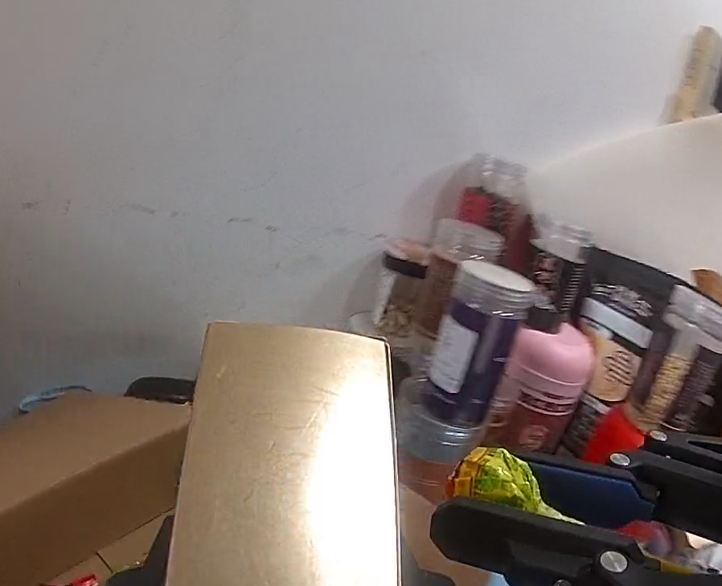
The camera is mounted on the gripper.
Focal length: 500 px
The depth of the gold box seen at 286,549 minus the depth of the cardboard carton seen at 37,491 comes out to -144mm.
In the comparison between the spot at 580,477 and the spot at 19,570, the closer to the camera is the spot at 580,477.
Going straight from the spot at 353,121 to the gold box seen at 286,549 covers 455mm.
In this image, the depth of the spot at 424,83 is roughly 472mm.
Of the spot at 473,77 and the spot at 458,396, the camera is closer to the spot at 458,396.
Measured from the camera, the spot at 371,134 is 486mm away.
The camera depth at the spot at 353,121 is 478mm.
